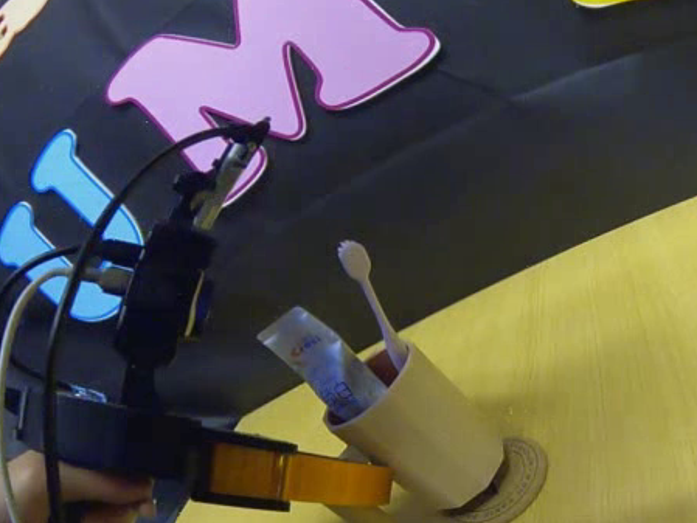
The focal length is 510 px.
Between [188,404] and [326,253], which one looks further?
[188,404]

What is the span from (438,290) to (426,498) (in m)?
0.415

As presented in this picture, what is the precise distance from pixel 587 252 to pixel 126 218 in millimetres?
636

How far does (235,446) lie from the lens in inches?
8.59

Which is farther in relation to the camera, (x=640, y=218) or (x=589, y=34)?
(x=640, y=218)

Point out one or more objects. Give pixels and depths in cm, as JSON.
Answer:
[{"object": "coaster", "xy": [513, 481], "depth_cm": 28.4}]

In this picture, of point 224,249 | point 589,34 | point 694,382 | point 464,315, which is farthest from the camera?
point 224,249

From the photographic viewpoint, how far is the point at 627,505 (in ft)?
0.672

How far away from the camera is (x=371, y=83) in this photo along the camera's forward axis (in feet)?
1.795

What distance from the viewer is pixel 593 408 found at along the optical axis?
0.980ft

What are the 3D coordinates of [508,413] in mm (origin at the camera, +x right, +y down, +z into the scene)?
(126, 137, 365)

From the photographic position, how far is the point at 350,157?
0.596 m

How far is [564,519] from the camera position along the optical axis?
22.7 centimetres

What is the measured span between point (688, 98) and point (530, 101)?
182 mm

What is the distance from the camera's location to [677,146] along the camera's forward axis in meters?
0.484

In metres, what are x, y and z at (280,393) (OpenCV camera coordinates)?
(-0.123, 0.246, 0.828)

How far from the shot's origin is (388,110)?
1.836 feet

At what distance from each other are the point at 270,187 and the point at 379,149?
14.7cm
